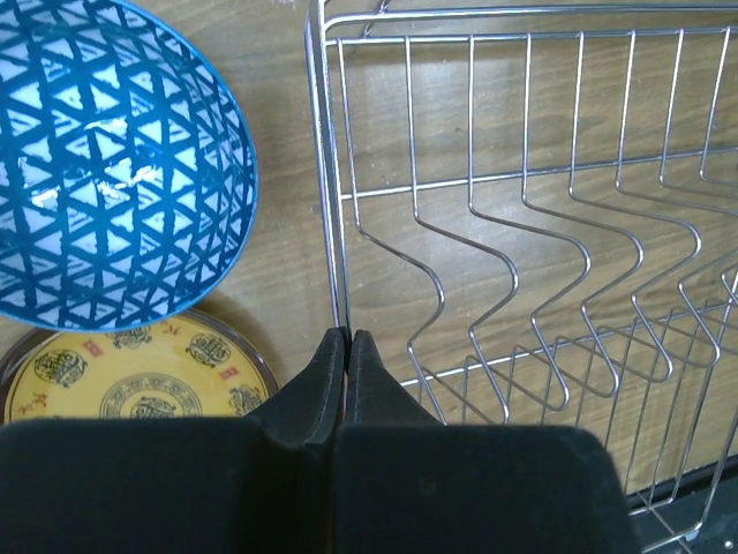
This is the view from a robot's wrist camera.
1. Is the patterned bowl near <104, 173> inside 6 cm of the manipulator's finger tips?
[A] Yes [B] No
B
